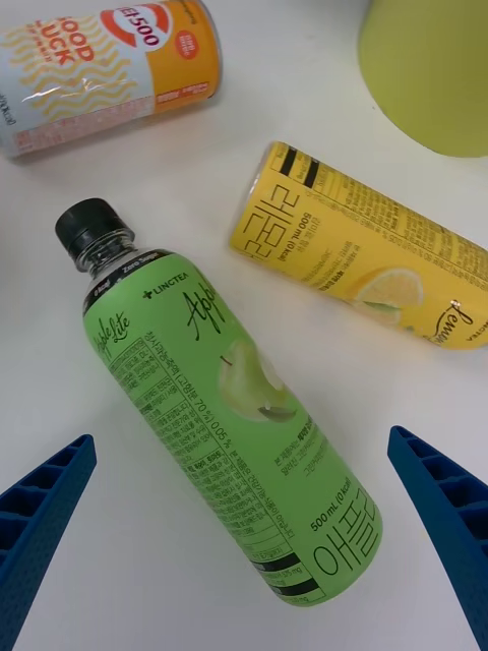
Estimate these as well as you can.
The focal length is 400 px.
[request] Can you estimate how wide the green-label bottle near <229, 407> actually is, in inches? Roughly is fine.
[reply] 2 inches
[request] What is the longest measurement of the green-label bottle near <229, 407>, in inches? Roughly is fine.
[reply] 8 inches
